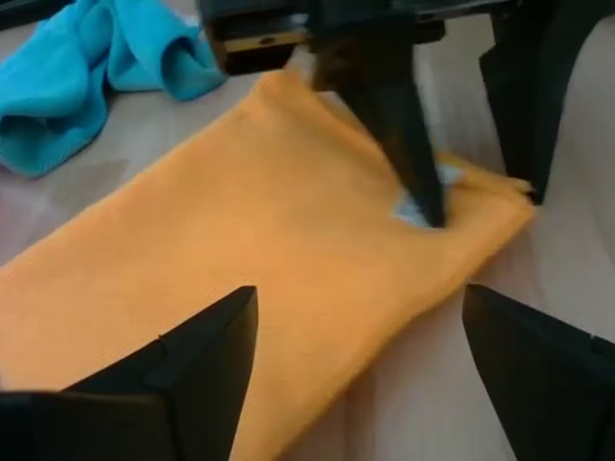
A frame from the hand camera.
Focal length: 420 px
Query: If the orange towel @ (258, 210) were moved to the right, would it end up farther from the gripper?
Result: no
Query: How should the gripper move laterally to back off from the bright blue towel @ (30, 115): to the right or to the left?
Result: right
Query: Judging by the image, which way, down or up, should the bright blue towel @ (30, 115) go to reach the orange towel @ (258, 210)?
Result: down
